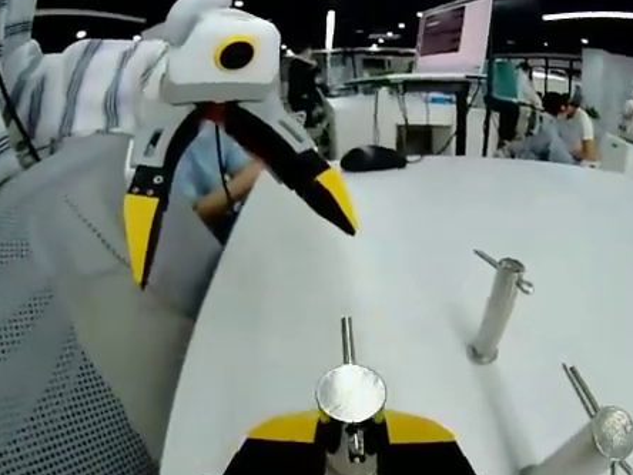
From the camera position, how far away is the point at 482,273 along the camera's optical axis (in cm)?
21.4

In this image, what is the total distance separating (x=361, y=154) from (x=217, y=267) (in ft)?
1.01

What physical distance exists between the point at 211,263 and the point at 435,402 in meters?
0.23

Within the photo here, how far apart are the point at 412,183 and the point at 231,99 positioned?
29.2 centimetres

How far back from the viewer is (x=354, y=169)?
18.45 inches

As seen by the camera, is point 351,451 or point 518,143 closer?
point 351,451

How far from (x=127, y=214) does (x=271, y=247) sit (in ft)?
0.52

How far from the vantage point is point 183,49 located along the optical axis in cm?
14.9

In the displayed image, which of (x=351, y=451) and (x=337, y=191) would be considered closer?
(x=351, y=451)

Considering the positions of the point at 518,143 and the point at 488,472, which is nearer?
the point at 488,472

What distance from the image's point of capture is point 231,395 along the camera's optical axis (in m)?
0.14

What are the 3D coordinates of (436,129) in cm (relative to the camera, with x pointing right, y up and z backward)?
(87.1, 83.7, -204.3)

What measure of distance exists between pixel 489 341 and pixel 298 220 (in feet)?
0.78

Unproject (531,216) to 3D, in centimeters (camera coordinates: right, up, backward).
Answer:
(25.5, 3.5, -29.9)

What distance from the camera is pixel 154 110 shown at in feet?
0.57

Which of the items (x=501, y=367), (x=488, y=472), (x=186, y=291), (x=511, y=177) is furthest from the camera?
(x=511, y=177)

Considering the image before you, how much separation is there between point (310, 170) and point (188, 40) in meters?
0.12

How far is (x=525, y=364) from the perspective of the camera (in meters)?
0.13

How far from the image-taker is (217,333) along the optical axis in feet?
0.62

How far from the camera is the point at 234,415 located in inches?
5.21

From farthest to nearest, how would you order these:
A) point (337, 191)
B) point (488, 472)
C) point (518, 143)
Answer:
1. point (518, 143)
2. point (337, 191)
3. point (488, 472)

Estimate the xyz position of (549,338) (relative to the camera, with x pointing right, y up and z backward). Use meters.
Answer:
(0.149, -0.060, -0.144)

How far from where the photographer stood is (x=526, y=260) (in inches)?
8.74
